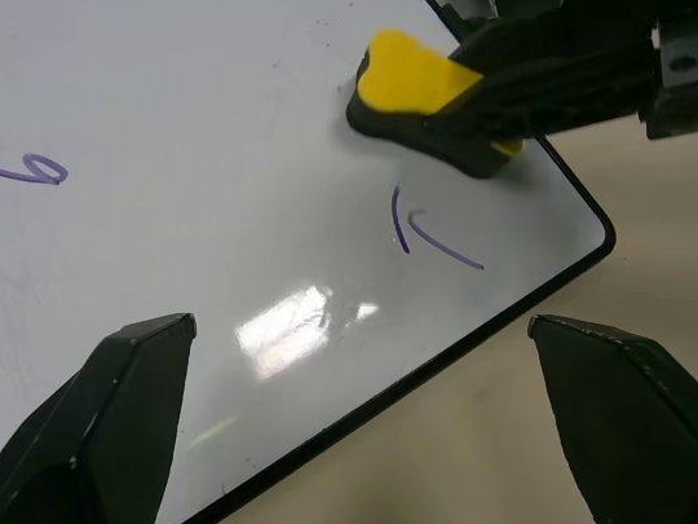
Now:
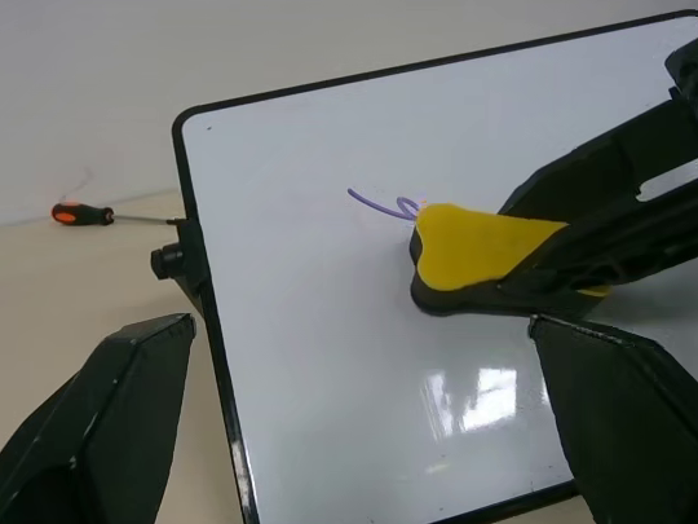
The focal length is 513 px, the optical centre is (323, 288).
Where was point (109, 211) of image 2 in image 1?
out of view
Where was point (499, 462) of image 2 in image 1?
[189, 462]
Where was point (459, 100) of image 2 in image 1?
[111, 27]
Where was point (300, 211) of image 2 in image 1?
out of view
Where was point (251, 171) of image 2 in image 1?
out of view
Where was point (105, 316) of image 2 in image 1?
out of view
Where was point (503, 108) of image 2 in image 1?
[167, 34]
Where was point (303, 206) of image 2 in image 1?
out of view
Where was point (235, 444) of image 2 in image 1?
out of view
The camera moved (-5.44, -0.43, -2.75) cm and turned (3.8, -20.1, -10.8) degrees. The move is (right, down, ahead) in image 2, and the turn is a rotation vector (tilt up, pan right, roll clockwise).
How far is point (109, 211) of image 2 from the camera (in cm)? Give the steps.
In image 1: out of view, so can't triangulate
Depth: about 39.5 cm
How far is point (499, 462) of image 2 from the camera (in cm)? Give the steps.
In image 1: (189, 462)
Lens distortion: small
Without the rotation = (189, 462) rotated by (-3.8, 20.1, 10.8) degrees = (337, 482)
Disparity in x = 337 - 499 = -162 px
Pixels from centre = 337 - 323 = 14 px
Depth = (focal length * move right - pixels from centre * move ahead) / disparity = (513 * (-5.44) - 14 * (-2.75)) / (-162) = (-2790.72 - (-38.5)) / (-162) = -2752.22 / (-162) = 17.0 cm
